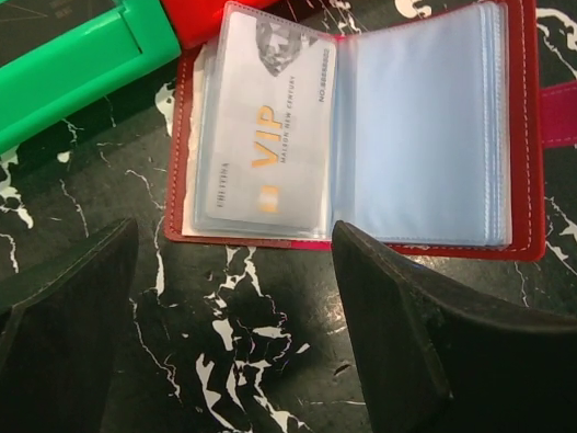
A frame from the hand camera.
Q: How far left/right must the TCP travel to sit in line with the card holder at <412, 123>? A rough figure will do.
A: 7cm right
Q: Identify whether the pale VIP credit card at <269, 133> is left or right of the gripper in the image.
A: right
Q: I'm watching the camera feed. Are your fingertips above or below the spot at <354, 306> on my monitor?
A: above
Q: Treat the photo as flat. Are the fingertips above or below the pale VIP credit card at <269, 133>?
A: below
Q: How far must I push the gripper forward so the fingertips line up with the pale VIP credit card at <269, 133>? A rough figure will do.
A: about 5cm
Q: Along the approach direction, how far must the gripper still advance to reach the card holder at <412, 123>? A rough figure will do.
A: about 5cm
